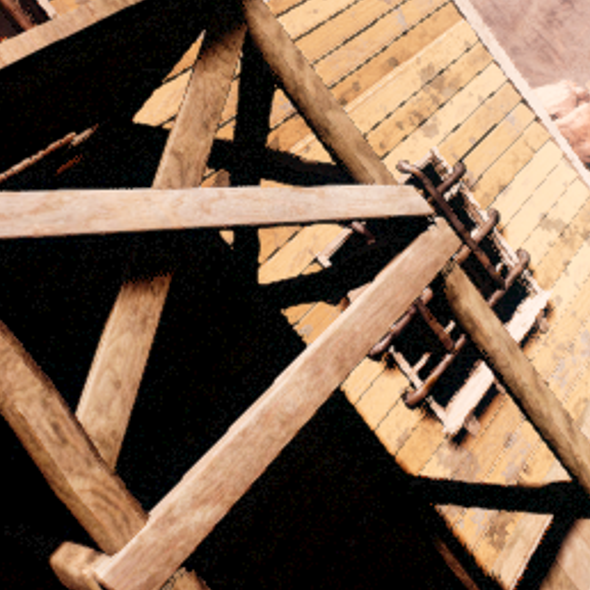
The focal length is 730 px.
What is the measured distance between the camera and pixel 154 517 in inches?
91.4

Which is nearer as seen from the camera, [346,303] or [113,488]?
[113,488]

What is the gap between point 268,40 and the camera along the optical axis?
2732 mm

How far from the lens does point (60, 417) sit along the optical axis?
2264mm

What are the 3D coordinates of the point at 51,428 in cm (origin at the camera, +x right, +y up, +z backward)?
(-65, -33, -225)

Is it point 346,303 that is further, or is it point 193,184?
point 346,303

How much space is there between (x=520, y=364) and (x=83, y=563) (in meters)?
1.70

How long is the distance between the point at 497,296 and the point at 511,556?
66.6 inches

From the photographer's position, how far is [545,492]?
3.67 metres

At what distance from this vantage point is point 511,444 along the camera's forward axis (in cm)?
545

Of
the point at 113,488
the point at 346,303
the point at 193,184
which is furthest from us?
the point at 346,303

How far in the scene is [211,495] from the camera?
2390mm

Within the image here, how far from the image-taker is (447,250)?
9.56 ft

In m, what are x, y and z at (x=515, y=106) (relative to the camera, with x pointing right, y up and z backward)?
(1.93, 1.63, -6.01)

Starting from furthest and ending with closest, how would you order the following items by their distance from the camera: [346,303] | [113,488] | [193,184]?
1. [346,303]
2. [193,184]
3. [113,488]

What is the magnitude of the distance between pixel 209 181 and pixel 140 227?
241 centimetres

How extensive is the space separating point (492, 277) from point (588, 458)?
2.43m

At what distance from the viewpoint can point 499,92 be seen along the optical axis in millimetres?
5955

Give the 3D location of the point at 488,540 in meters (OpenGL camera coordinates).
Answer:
(1.33, -1.58, -5.25)

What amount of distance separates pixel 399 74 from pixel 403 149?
63cm

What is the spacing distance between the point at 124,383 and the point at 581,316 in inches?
181

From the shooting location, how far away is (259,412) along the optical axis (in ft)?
8.15
